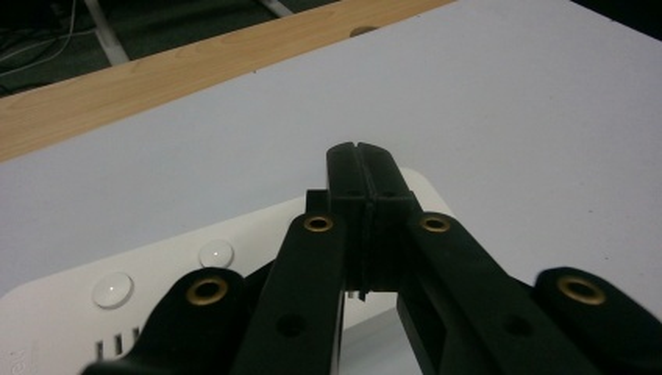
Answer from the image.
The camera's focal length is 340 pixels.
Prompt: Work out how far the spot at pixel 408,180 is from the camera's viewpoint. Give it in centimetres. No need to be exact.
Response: 19 cm.

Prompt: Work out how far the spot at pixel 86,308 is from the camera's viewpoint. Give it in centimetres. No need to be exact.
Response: 13 cm.

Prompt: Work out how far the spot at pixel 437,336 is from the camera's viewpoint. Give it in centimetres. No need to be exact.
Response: 6 cm.

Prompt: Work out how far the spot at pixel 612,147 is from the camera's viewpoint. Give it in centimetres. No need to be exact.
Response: 26 cm.

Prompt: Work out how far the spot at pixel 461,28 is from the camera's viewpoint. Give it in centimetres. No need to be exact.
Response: 36 cm.

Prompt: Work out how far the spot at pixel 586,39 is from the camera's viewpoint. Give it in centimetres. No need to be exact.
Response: 36 cm.

